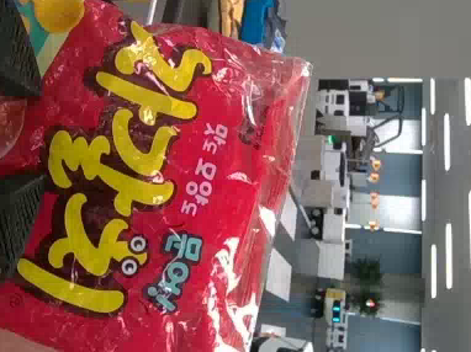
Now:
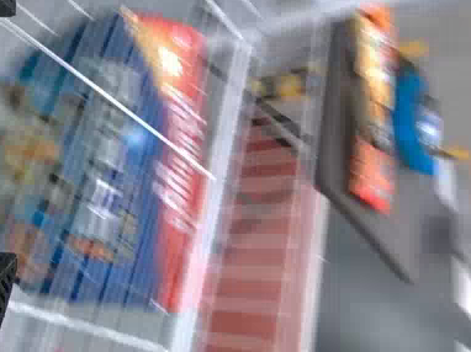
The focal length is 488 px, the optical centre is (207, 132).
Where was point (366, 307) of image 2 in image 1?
hidden
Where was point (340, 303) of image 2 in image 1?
hidden
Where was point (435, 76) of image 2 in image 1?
out of view
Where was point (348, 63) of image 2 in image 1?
out of view
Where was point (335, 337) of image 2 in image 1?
hidden
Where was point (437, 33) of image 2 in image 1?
out of view
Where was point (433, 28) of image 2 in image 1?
out of view
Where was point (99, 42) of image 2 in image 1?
out of view
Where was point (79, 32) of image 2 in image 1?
out of view
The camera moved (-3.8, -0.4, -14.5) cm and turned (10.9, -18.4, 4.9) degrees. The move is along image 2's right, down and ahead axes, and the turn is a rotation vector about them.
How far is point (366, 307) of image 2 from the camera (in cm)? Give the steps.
In image 1: hidden, so can't triangulate
Depth by eye ≈ 307.8 cm
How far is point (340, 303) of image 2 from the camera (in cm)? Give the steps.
In image 1: hidden, so can't triangulate
Depth by eye ≈ 279.7 cm
